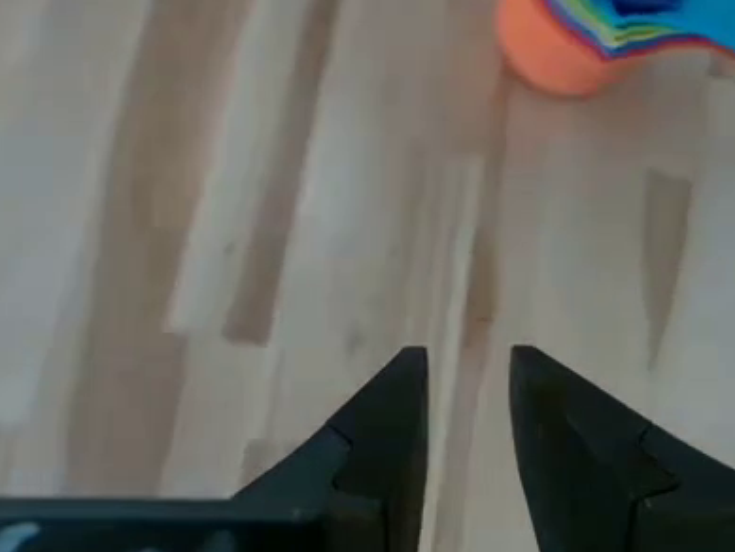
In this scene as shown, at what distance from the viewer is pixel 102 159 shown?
28.4cm

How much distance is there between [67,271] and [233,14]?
146mm

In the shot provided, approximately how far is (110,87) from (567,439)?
0.280m

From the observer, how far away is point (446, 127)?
12.38 inches

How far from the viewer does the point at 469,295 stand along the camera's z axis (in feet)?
0.982

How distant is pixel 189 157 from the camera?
0.952 ft

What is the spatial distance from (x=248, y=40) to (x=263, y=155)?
0.198 feet

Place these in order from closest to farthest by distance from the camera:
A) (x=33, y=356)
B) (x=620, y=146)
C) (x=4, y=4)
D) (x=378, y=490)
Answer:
(x=378, y=490) < (x=33, y=356) < (x=4, y=4) < (x=620, y=146)

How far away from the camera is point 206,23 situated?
304mm

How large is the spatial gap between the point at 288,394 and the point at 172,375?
0.163 ft

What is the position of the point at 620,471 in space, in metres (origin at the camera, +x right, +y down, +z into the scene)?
(0.026, 0.020, 0.062)

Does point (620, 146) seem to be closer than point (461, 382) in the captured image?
No

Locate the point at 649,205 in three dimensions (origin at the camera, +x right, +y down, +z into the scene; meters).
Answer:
(0.156, -0.039, 0.325)

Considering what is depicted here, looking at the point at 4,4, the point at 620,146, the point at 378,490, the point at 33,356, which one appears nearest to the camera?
the point at 378,490

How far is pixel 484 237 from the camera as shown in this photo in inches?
12.06

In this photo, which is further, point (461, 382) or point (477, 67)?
point (477, 67)

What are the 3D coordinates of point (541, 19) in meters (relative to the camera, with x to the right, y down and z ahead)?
(0.081, -0.119, 0.277)

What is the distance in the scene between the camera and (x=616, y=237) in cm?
31.8

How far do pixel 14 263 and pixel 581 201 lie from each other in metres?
0.270

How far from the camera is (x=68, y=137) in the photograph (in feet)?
0.929

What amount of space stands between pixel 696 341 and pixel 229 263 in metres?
0.244

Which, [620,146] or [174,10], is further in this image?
[620,146]

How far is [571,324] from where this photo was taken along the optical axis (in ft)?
1.002
